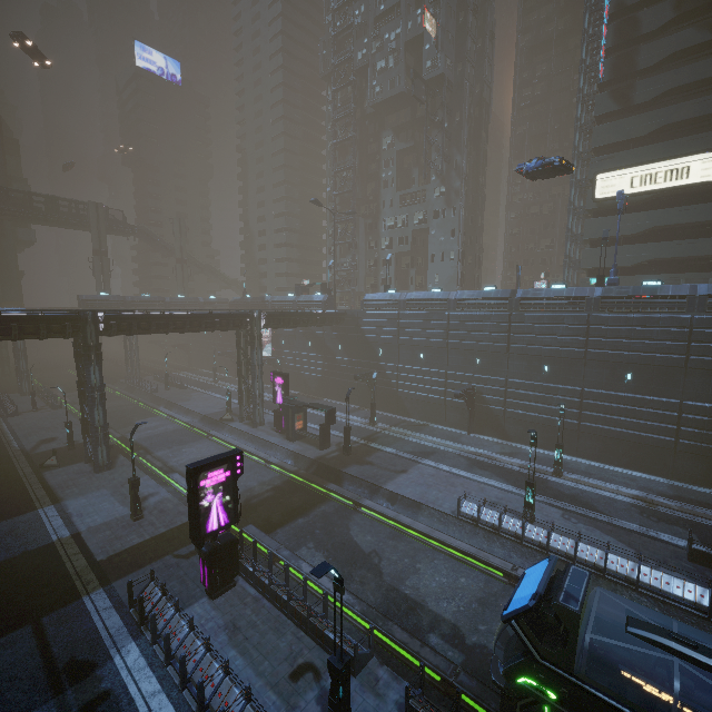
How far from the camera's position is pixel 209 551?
14781mm

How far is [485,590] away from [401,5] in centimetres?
6631

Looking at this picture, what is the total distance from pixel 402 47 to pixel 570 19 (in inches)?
1328

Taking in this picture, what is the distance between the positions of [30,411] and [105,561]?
36398 millimetres

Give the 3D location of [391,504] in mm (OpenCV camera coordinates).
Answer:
(2339, 9915, 23766)

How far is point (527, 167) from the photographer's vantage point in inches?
1090

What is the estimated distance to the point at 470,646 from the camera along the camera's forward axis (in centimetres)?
1423

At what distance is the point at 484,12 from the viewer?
163 feet

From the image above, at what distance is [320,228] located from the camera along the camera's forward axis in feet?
261

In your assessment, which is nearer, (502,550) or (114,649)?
(114,649)

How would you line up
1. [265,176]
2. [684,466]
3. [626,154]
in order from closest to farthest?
[684,466]
[626,154]
[265,176]

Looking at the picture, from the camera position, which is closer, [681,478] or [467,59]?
[681,478]

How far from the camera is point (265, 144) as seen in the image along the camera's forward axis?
243 feet

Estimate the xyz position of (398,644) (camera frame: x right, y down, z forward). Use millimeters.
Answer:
(1635, 11024, 13594)

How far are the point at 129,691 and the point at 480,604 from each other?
45.4ft

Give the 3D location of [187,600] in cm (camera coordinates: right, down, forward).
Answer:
(-714, 1035, 1509)

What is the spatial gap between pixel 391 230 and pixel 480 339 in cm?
2926

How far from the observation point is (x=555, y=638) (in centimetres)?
958

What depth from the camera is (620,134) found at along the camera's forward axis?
34.8 m

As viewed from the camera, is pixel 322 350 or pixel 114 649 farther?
pixel 322 350

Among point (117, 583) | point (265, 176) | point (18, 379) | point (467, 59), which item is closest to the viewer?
point (117, 583)

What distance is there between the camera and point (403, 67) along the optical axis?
48.8 metres

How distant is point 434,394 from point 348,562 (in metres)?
21.9
